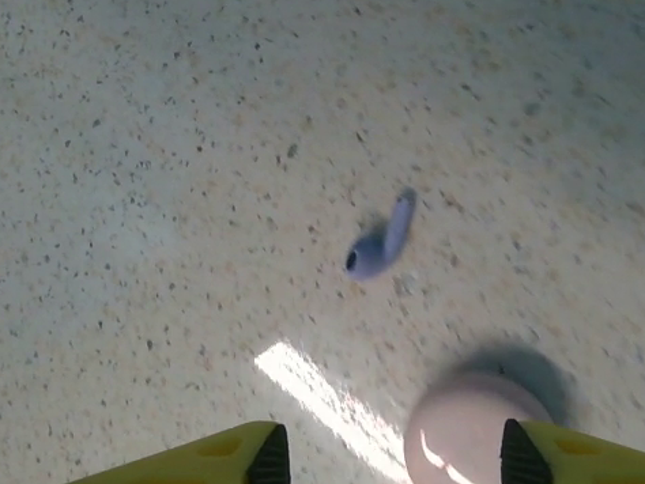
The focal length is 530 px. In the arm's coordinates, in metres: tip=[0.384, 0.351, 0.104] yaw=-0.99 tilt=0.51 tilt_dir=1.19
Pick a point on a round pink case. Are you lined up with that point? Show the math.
Round pink case: pixel (474, 439)
Going straight down, the gripper lands at: (476, 338)
Offset right in the image: about 0.003 m
Offset up in the image: about -0.027 m
Image right, in the arm's axes = (cos(yaw), sin(yaw)) = (cos(-0.99), sin(-0.99)) = (0.549, -0.836)
Image up, in the arm's axes = (-sin(yaw), cos(yaw)) = (0.836, 0.549)
Move = offset right * image right + offset up * image up = 0.003 * (0.549, -0.836) + (-0.027) * (0.836, 0.549) = (-0.021, -0.017) m
New position = tip + move = (0.384, 0.351) + (-0.021, -0.017) = (0.363, 0.334) m
Length of the move = sqrt((-0.021)^2 + (-0.017)^2) = 0.027 m
Lined up (within 0.02 m)? 0.027 >= 0.02, so no
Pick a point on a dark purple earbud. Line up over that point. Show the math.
Dark purple earbud: pixel (383, 237)
Going straight down, the gripper lands at: (476, 338)
Offset right in the image: about -0.032 m
Offset up in the image: about 0.034 m
Image right, in the arm's axes = (cos(yaw), sin(yaw)) = (cos(-0.99), sin(-0.99)) = (0.549, -0.836)
Image up, in the arm's axes = (-sin(yaw), cos(yaw)) = (0.836, 0.549)
Move = offset right * image right + offset up * image up = -0.032 * (0.549, -0.836) + 0.034 * (0.836, 0.549) = (0.011, 0.045) m
New position = tip + move = (0.384, 0.351) + (0.011, 0.045) = (0.395, 0.396) m
Length of the move = sqrt(0.011^2 + 0.045^2) = 0.046 m
Lined up before the move (within 0.02 m)? 0.046 >= 0.02, so no
